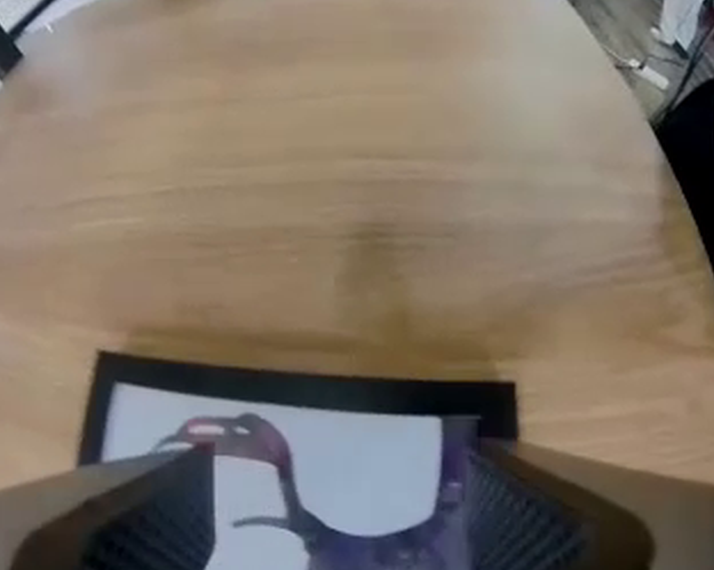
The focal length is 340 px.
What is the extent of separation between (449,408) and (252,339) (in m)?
0.10

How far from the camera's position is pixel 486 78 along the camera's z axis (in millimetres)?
223

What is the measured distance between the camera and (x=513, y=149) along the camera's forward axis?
0.640 ft

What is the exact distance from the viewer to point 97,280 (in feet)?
0.60

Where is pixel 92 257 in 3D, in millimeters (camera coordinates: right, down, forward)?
(-172, -17, 189)

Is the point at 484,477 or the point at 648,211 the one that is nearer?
the point at 484,477

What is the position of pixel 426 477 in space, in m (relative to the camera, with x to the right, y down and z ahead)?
(0.029, 0.080, 0.133)

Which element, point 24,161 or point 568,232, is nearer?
point 568,232

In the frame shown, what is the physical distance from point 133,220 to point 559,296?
0.826 ft

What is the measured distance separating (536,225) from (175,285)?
0.655 feet

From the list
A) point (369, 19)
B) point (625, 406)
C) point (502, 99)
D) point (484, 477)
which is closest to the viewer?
point (484, 477)

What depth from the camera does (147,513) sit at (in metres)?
0.06

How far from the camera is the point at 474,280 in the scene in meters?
0.17

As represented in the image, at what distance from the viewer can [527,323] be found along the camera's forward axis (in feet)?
0.51

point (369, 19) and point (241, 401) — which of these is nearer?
point (241, 401)

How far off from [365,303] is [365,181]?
7.3 cm

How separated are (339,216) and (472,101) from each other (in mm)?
128

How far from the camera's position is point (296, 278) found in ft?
0.57

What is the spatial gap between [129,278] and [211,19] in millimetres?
310

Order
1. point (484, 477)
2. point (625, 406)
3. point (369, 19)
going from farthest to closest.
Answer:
1. point (369, 19)
2. point (625, 406)
3. point (484, 477)

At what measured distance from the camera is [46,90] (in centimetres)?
29.3

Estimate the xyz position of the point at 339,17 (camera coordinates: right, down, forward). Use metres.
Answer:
(-0.013, -0.250, 0.273)

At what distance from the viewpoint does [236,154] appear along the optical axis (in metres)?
0.21
